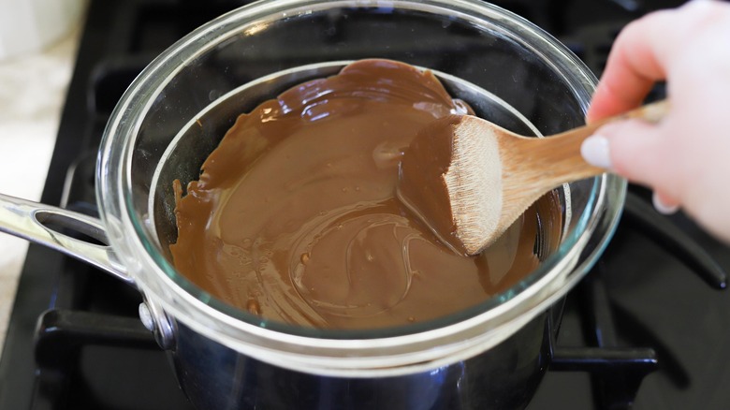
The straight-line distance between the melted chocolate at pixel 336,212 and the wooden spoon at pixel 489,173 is 7.1 cm.
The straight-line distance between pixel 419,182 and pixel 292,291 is 7.6 cm.
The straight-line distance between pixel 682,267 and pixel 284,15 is 22.9 cm.
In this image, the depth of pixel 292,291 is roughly 46.2 cm.
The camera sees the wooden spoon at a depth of 46.0 cm.
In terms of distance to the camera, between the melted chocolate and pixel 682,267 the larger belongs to pixel 682,267.
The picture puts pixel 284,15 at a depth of 52.8 cm.
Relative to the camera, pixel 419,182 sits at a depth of 49.5 cm.
